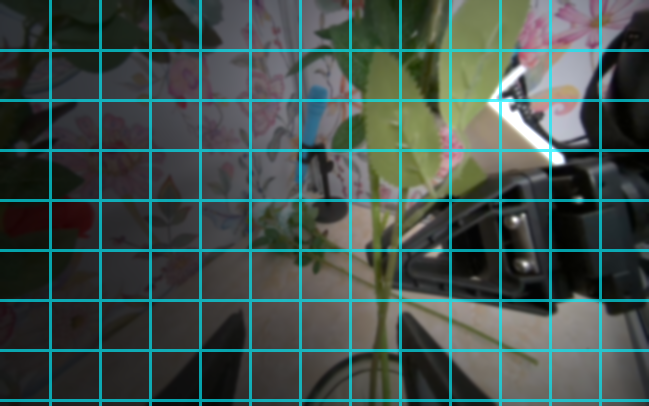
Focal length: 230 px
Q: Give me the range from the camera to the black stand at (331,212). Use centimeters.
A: roughly 63.9 cm
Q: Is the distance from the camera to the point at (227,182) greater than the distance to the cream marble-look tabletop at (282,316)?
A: yes
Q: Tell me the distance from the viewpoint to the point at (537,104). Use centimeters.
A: roughly 41.4 cm
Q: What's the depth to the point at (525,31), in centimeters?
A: roughly 38.4 cm
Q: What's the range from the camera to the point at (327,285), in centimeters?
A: roughly 45.4 cm
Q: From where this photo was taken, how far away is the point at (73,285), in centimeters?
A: roughly 38.2 cm
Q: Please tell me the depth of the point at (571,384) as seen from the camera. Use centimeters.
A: roughly 28.2 cm
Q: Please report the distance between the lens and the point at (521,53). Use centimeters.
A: roughly 39.9 cm
